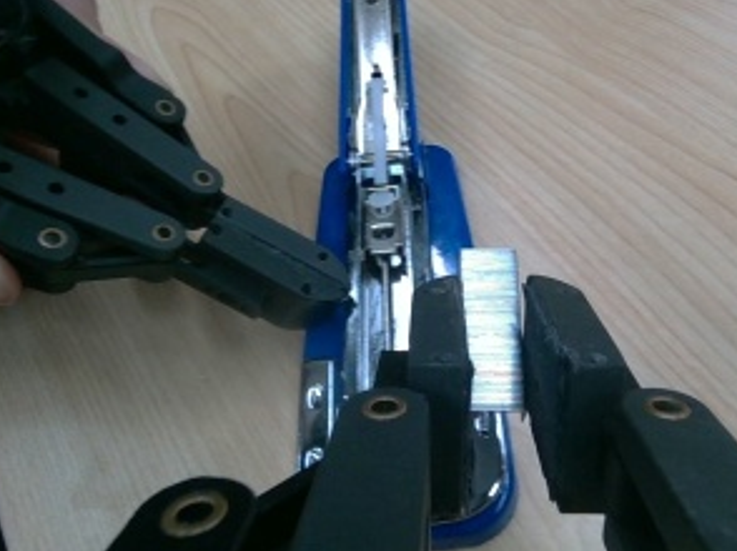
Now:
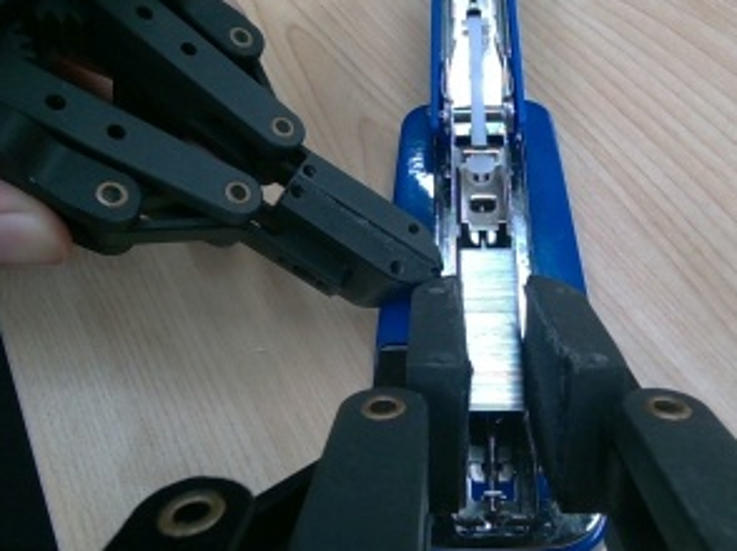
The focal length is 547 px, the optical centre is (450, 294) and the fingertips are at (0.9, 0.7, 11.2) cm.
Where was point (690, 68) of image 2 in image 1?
[576, 109]
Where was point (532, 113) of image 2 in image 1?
[436, 156]
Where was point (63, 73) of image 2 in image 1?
[15, 146]
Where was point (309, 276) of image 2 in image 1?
[234, 302]
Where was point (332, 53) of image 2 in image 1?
[264, 117]
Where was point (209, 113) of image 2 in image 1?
[141, 172]
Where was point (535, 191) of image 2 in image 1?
[436, 219]
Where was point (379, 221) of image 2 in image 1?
[291, 251]
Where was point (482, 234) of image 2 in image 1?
[384, 257]
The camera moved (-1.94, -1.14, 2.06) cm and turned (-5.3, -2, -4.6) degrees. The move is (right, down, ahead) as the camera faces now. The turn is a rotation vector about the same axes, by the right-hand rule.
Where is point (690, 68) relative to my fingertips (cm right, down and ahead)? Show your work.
Same point in image 1: (576, 109)
Lens distortion: small
With the camera's turn undone = (576, 109) rotated by (5.3, 2, 4.6) degrees = (618, 61)
Shift in x = 618 - 690 = -72 px
Pixels from centre = 618 - 450 = 168 px
Depth = (focal length * move right - pixels from centre * move ahead) / shift = (547 * (-1.94) - 168 * 2.06) / (-72) = (-1061.18 - 346.08) / (-72) = -1407.26 / (-72) = 19.5 cm
Right of the camera = (x - centre x) * depth / focal length = (690 - 450) * 19.5 / 547 = 8.6 cm
Down from the camera = (y - centre y) * depth / focal length = (68 - 294) * 19.5 / 547 = -8.1 cm
From the fingertips = (right, down, depth) - fingertips = (8.6, -8.1, 19.5) - (0.9, 0.7, 11.2) = (7.7, -8.8, 8.3) cm
Between the fingers? no
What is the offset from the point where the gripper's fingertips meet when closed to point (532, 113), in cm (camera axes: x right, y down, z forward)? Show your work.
Same point in image 1: (436, 156)
Lens distortion: small
With the camera's turn undone = (436, 156) rotated by (5.3, 2, 4.6) degrees = (468, 101)
Shift in x = 468 - 532 = -64 px
Pixels from centre = 468 - 450 = 18 px
Depth = (focal length * move right - pixels from centre * move ahead) / shift = (547 * (-1.94) - 18 * 2.06) / (-64) = (-1061.18 - 37.08) / (-64) = -1098.26 / (-64) = 17.2 cm
Right of the camera = (x - centre x) * depth / focal length = (532 - 450) * 17.2 / 547 = 2.6 cm
Down from the camera = (y - centre y) * depth / focal length = (113 - 294) * 17.2 / 547 = -5.7 cm
From the fingertips = (right, down, depth) - fingertips = (2.6, -5.7, 17.2) - (0.9, 0.7, 11.2) = (1.7, -6.4, 6.0) cm
Between the fingers? no
